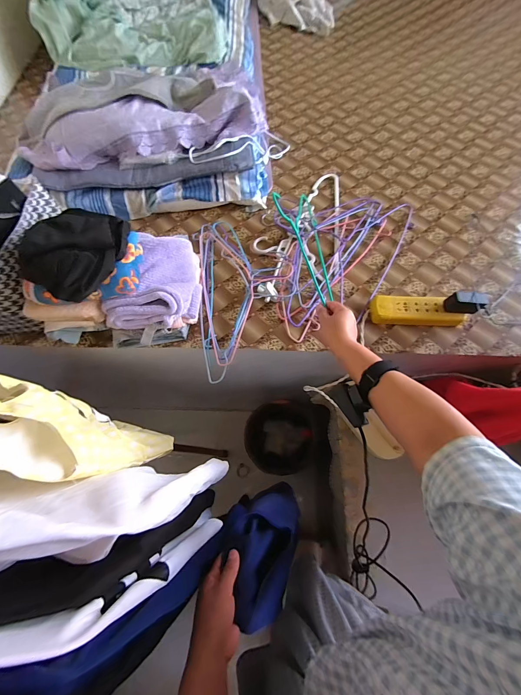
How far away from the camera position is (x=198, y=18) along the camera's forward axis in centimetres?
104.1

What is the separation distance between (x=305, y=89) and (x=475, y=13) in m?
1.065

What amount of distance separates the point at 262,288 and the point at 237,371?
0.575 metres

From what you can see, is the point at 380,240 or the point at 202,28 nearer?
the point at 380,240

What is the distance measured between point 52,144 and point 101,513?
94.2 cm

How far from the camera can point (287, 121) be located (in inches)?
39.72

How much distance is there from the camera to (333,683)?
28.3 cm

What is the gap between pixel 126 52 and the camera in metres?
1.023

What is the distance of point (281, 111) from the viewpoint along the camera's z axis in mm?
1028

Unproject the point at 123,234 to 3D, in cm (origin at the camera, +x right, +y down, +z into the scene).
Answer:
(-25.7, -21.2, 54.9)

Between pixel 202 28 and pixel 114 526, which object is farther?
pixel 202 28

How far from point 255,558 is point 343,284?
58.2cm

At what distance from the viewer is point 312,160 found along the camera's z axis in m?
0.912

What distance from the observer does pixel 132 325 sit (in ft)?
1.986

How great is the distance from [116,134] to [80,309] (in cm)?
50.7

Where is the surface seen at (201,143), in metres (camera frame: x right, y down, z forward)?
(-0.164, -0.568, 0.814)

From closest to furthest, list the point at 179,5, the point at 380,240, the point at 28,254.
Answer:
the point at 28,254 → the point at 380,240 → the point at 179,5

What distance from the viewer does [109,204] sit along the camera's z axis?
2.675 ft

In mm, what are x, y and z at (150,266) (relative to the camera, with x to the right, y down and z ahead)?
(-237, -175, 631)

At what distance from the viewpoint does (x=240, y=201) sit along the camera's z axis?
2.705 ft

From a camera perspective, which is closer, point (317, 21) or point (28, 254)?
point (28, 254)

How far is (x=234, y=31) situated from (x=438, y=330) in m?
1.391

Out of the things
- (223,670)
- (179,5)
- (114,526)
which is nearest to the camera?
(114,526)
